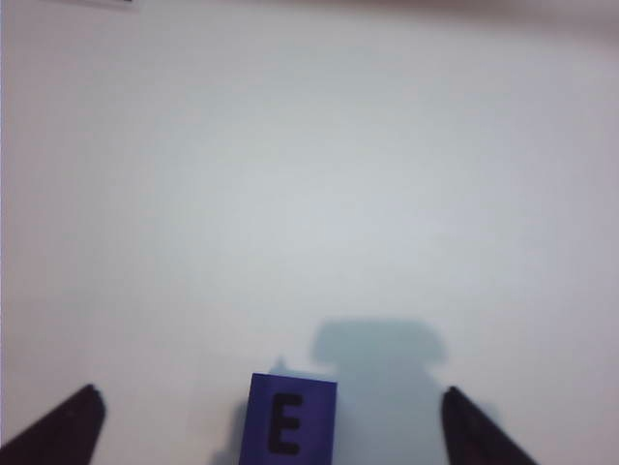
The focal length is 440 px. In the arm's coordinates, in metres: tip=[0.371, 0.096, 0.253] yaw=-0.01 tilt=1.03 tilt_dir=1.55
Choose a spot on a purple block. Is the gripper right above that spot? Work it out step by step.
Purple block: at (289, 422)
Where the gripper would land: (298, 438)
Error right in the image ~ -0.005 m
Error up in the image ~ 0.008 m
Image right, in the arm's axes = (cos(yaw), sin(yaw)) = (cos(-0.01), sin(-0.01)) = (1.000, -0.010)
Image up, in the arm's axes = (-sin(yaw), cos(yaw)) = (0.010, 1.000)
Move = error right * image right + error up * image up = -0.005 * (1.000, -0.010) + 0.008 * (0.010, 1.000) = (-0.005, 0.008) m
Goal = tip + move = (0.371, 0.096) + (-0.005, 0.008) = (0.366, 0.104) m
Distance to move = sqrt((-0.005)**2 + 0.008**2) = 0.009 m
Lined up (within 0.02 m)? 0.009 < 0.02, so yes
